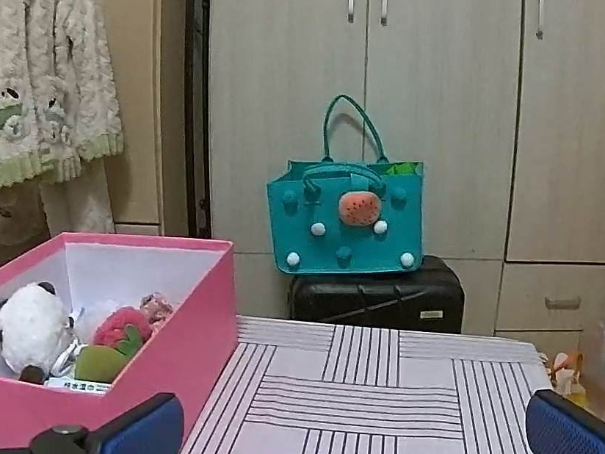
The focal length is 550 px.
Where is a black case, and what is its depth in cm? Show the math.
Pixel: (375, 295)
Opposite edges: (287, 285), (464, 296)
Size in pixels = sqrt((464 - 287)^2 + (296 - 285)^2) = 177 px
Actual size ≈ 35.6 cm
Depth = focal length * actual size / size in pixels = 550 * 35.6 / 177 = 110.6 cm
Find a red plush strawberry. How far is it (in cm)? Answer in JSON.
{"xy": [119, 328], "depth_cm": 44.6}
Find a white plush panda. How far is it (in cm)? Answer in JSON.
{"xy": [30, 323], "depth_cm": 41.1}
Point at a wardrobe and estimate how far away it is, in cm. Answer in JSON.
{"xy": [434, 23], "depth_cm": 109.7}
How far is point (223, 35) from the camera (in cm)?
109.8
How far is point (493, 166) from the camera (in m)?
1.206
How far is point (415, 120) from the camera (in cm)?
117.1
